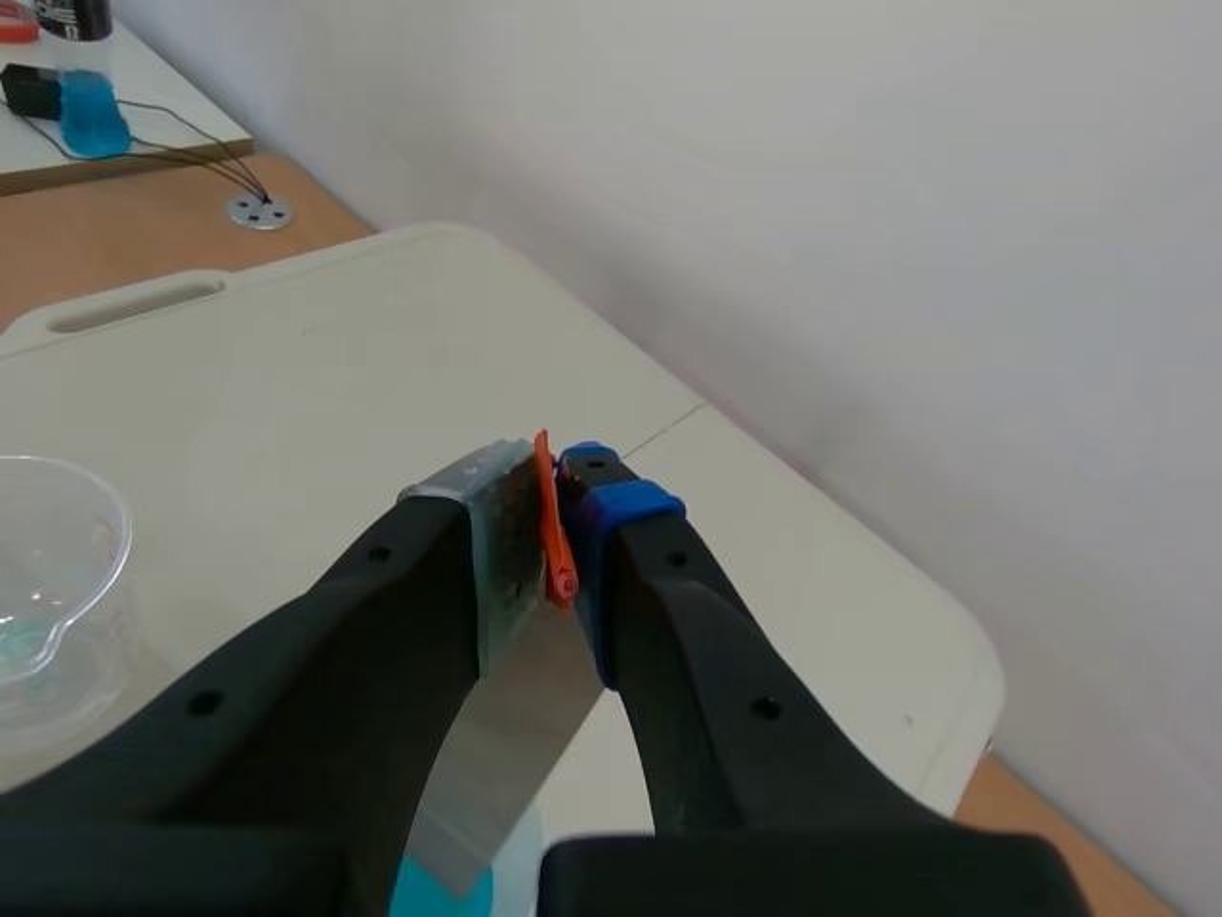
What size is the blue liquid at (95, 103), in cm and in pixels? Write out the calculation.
True size: about 8.8 cm
Opposite edges: (94, 74), (97, 156)
Size in the image = sqrt((97 - 94)^2 + (156 - 74)^2) = 82 px
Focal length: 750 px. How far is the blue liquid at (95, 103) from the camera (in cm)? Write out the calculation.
Depth = focal length * true size / size in the image = 750 * 8.8 / 82 = 80.5 cm
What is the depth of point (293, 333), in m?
0.48
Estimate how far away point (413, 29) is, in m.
0.76
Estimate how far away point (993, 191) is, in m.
0.51
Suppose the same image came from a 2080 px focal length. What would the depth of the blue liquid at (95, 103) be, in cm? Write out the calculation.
Depth = focal length * true size / size in the image = 2080 * 8.8 / 82 = 223.2 cm
